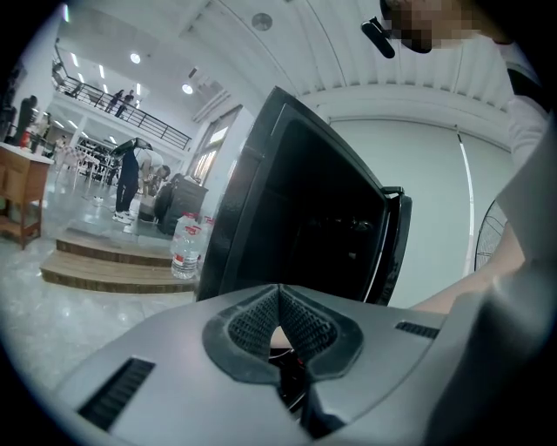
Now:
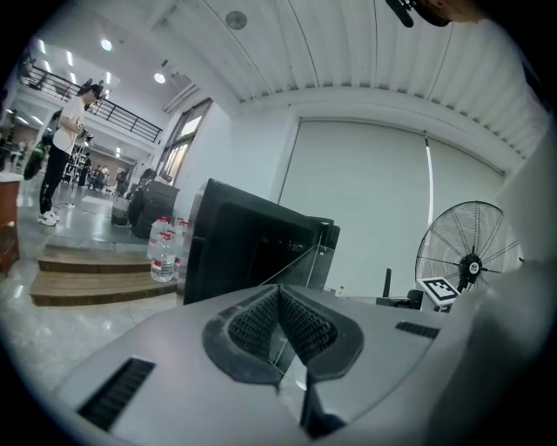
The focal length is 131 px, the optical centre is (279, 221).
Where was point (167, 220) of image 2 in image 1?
[194, 217]
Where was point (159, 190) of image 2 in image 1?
[188, 189]
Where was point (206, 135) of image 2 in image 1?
[235, 140]
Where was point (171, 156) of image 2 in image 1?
[200, 162]
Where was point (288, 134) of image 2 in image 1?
hidden
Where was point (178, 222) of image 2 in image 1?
[205, 220]
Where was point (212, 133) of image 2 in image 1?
[241, 138]
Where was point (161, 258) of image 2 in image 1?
[184, 253]
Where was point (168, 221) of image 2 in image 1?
[195, 219]
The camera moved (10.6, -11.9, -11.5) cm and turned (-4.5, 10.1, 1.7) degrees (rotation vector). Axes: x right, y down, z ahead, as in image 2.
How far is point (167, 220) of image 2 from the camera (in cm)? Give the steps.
In image 1: (194, 217)
Lens distortion: too large to triangulate
Estimated depth ≈ 145.9 cm
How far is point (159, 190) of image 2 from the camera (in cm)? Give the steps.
In image 1: (188, 189)
Lens distortion: too large to triangulate
Estimated depth ≈ 164.9 cm
